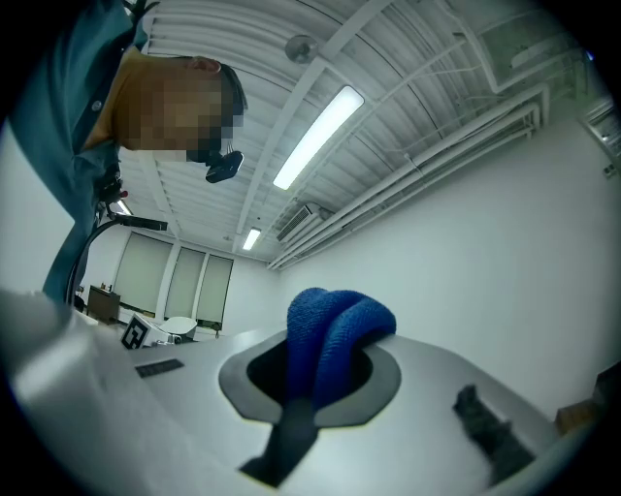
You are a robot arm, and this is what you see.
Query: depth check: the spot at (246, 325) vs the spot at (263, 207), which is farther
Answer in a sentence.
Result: As for the spot at (246, 325) and the spot at (263, 207), the farther away is the spot at (246, 325).
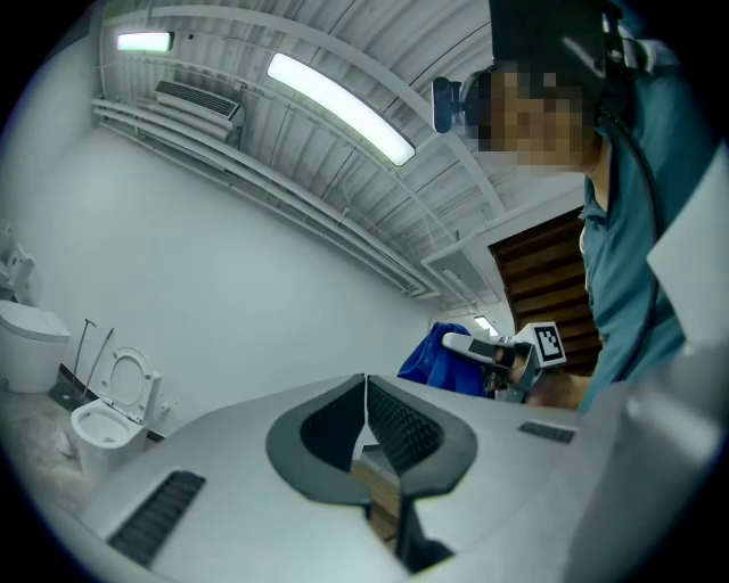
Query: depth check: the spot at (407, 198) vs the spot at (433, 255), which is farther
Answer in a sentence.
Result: As for the spot at (407, 198) and the spot at (433, 255), the farther away is the spot at (433, 255).
